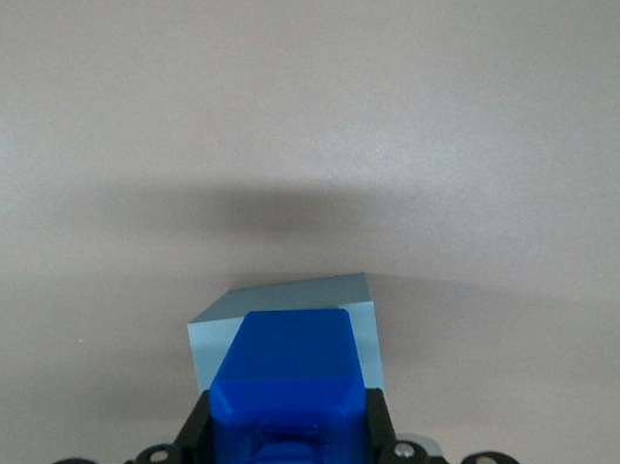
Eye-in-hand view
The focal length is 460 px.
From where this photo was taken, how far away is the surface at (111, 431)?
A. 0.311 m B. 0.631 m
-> A. 0.311 m
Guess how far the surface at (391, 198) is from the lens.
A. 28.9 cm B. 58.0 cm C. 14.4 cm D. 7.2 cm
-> A. 28.9 cm
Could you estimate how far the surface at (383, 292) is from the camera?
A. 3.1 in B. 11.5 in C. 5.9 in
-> B. 11.5 in
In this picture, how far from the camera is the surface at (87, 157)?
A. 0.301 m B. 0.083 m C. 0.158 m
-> A. 0.301 m
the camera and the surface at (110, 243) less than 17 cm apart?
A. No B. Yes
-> A. No
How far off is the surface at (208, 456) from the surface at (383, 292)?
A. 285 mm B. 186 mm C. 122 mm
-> B. 186 mm
